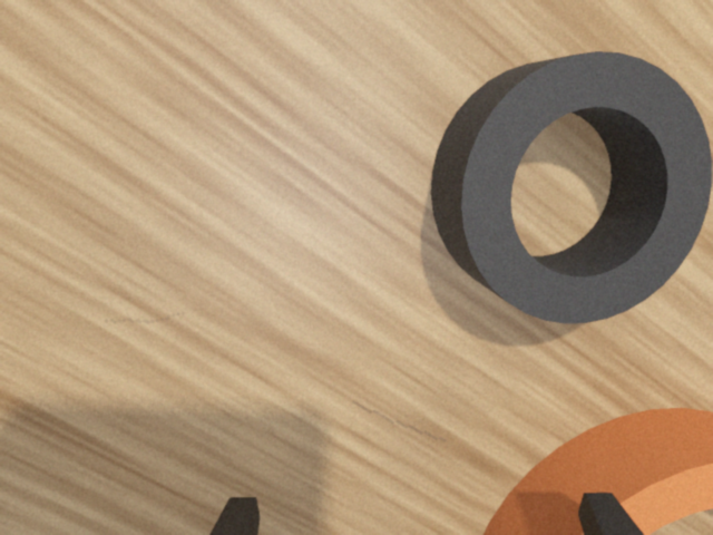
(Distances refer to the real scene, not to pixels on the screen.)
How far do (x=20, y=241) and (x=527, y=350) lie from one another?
0.360ft

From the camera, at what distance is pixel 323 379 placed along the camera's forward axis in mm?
135

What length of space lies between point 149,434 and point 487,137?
9.2cm

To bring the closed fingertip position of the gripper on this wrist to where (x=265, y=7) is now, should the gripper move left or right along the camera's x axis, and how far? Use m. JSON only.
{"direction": "left", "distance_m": 0.030}

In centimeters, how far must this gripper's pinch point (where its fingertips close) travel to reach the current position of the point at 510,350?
4.1

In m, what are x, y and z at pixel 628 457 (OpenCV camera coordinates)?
(0.061, 0.043, 0.137)

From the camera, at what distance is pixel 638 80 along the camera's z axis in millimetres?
112

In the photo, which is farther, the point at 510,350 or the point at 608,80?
the point at 510,350

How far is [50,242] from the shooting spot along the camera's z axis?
4.64 inches

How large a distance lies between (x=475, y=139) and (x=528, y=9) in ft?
0.118

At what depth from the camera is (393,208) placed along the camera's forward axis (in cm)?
12.9

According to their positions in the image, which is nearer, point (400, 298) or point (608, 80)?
point (608, 80)

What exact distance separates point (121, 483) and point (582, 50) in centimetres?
13.4

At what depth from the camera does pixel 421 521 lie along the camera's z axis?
0.486 ft

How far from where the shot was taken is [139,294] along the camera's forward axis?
0.123 m

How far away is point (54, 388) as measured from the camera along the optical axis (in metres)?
0.125

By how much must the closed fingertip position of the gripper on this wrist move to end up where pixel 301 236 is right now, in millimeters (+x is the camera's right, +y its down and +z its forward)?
(-24, -55, 2)

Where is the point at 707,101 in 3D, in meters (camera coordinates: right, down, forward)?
(0.078, -0.037, 0.136)

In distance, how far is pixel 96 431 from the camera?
0.128 meters

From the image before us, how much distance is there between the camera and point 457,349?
0.139 meters

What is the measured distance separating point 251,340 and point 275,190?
0.032 meters

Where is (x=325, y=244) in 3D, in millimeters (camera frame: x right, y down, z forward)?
(-6, -5, 128)
